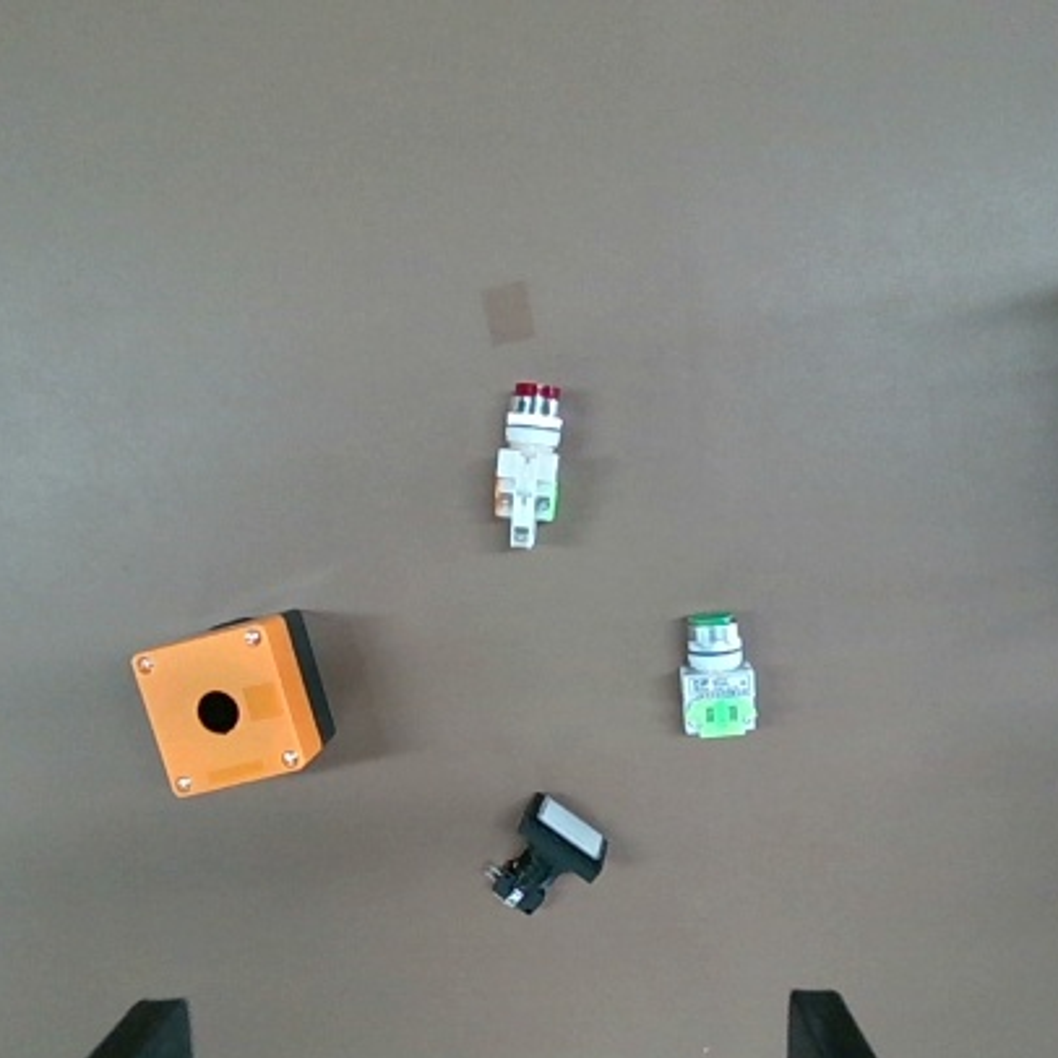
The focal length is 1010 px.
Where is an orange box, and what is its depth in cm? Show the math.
Location: (235, 702)
Edge pixels: (156, 729), (318, 680)
Apparent size = √((318 - 156)² + (729 - 680)²) = 169 px
True size ≈ 8.4 cm
Distance from the camera = focal length × true size / apparent size = 1010 × 8.4 / 169 = 50.2 cm
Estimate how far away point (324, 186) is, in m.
0.520
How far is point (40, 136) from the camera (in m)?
0.521
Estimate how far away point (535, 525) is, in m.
0.519
